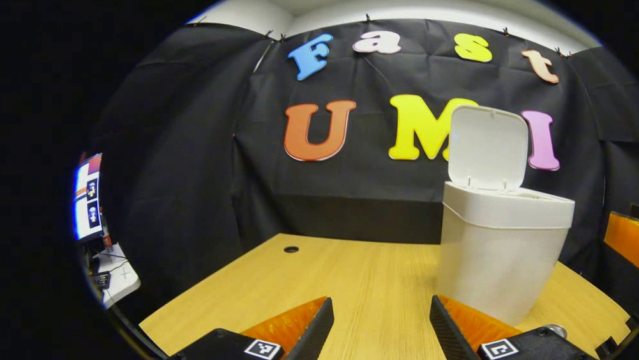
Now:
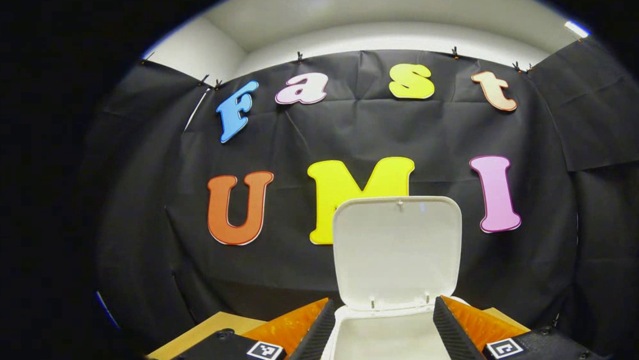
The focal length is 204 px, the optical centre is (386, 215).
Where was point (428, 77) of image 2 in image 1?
[486, 46]
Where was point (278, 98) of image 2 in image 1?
[355, 47]
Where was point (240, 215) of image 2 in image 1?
[322, 135]
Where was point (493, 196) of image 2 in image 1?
[539, 142]
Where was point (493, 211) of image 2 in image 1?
[539, 153]
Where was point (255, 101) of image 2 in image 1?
[331, 49]
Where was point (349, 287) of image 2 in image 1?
[454, 167]
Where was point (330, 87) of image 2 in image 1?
[404, 43]
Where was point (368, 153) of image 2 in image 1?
[441, 93]
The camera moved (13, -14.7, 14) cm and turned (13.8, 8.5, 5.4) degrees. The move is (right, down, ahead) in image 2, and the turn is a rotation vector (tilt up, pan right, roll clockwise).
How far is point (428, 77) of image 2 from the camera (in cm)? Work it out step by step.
Match in image 1: (486, 46)
Lens distortion: too large to triangulate
Estimated depth ≈ 74.2 cm
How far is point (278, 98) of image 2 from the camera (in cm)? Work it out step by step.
Match in image 1: (355, 47)
Lens distortion: too large to triangulate
Estimated depth ≈ 64.5 cm
